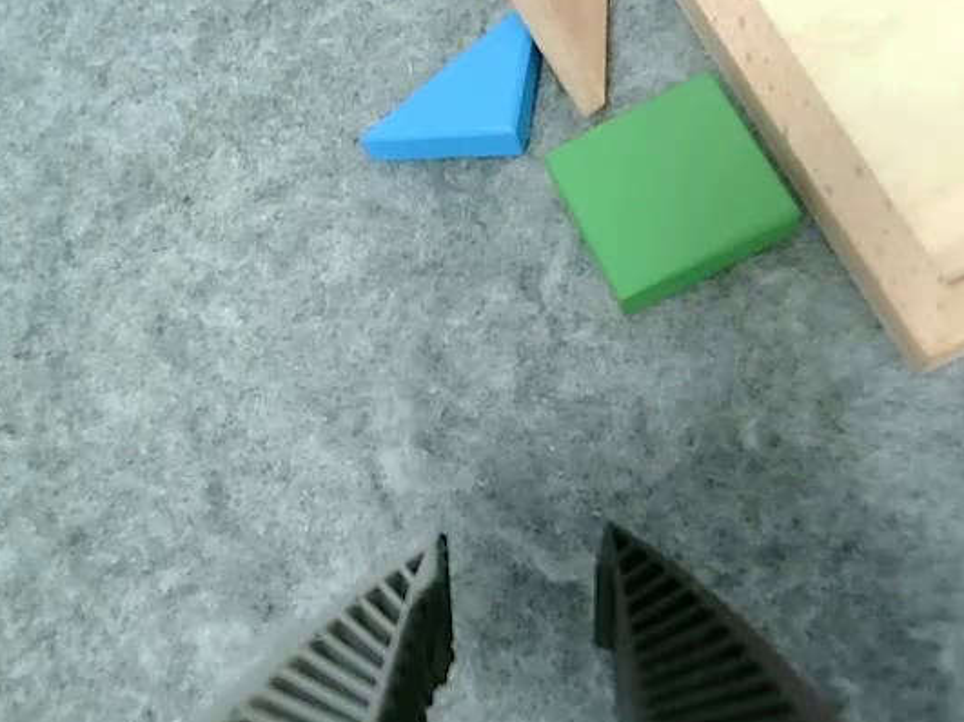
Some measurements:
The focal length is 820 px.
Input: If I nudge the blue triangle away from the green square block at pixel (668, 185), which way does it travel in the photo, left or right? Answer in JSON.
Output: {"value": "left"}
Input: An arrow drawn on the photo from the green square block at pixel (668, 185) to the blue triangle points which way horizontally, right or left? Answer in JSON.
Output: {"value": "left"}
